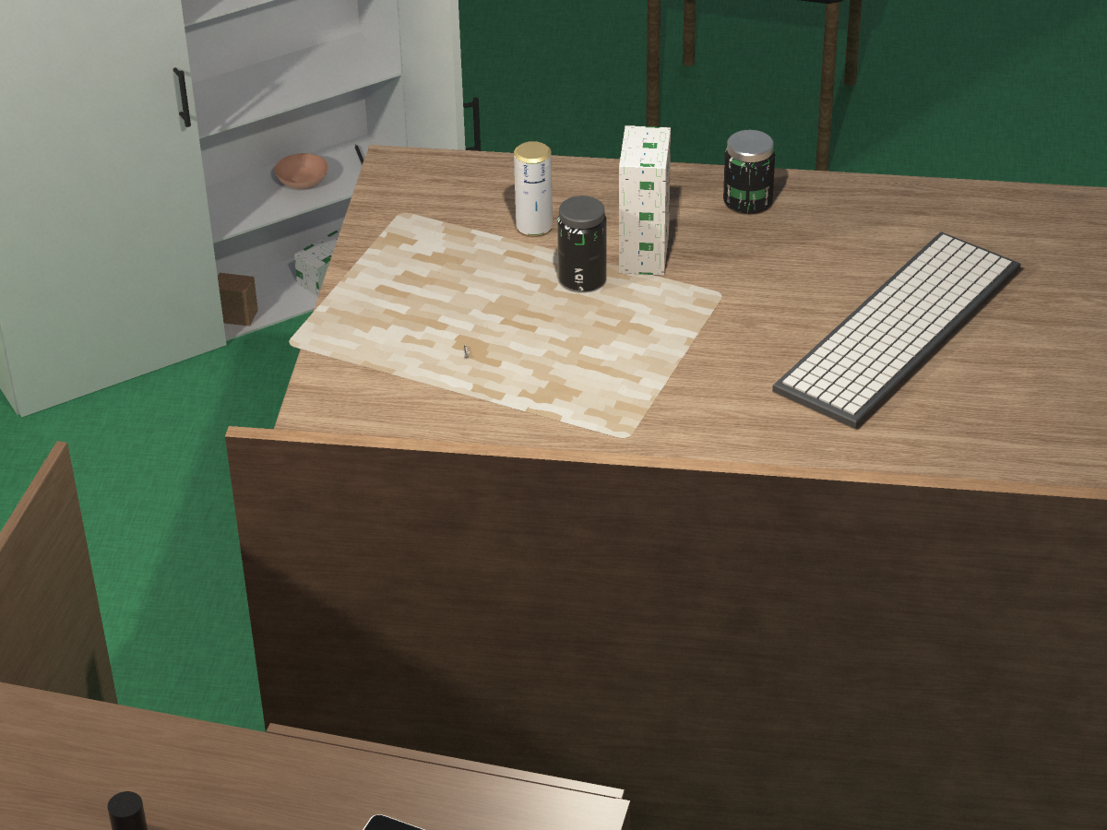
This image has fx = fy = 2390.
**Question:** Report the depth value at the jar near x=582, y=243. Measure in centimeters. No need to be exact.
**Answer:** Around 330cm

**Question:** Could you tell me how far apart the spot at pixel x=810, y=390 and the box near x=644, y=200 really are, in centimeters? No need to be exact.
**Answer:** Around 37cm

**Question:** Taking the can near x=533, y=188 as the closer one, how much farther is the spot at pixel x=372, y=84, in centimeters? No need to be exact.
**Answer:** Around 141cm

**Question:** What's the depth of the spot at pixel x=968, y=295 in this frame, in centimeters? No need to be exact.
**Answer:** Around 331cm

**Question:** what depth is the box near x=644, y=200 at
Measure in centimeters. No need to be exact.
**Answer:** Around 330cm

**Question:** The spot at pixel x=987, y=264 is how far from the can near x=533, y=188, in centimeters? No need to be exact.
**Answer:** Around 65cm

